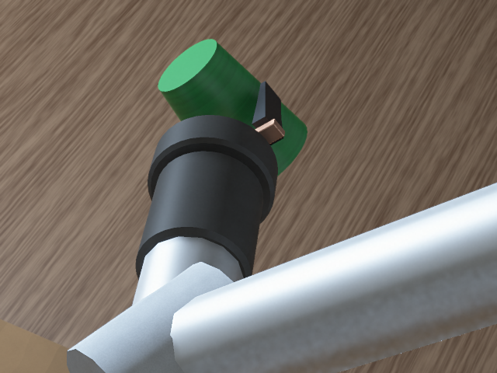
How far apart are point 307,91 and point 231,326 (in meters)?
2.178

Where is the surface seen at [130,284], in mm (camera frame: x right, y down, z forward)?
(-235, 195, 2340)

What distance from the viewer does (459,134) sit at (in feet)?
8.546

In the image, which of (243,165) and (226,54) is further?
(226,54)

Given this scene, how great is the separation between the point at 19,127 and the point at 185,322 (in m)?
2.144

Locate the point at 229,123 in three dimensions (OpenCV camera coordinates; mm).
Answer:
(-12, -38, 721)

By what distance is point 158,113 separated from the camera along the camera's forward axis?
2676 millimetres

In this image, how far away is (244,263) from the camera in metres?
0.661

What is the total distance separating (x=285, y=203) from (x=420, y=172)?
0.995ft

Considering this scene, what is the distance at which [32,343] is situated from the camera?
1.110m

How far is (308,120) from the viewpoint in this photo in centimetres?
264.7

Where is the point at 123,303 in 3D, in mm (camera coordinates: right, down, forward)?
(-246, 229, 2309)

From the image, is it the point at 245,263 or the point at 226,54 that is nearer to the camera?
the point at 245,263

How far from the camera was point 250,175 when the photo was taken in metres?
0.709

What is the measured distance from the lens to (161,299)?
0.601 m

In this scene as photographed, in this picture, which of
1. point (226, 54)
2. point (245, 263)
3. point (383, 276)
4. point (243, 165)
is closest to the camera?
point (383, 276)

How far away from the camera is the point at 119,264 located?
2.376 meters

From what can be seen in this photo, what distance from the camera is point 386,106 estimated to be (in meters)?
2.671

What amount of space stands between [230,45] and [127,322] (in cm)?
227.7

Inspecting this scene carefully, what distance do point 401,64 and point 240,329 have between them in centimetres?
226.9

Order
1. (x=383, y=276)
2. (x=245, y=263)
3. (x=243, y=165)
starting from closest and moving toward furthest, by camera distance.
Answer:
(x=383, y=276)
(x=245, y=263)
(x=243, y=165)

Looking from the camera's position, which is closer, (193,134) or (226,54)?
(193,134)

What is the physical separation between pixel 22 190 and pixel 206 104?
1.817 m
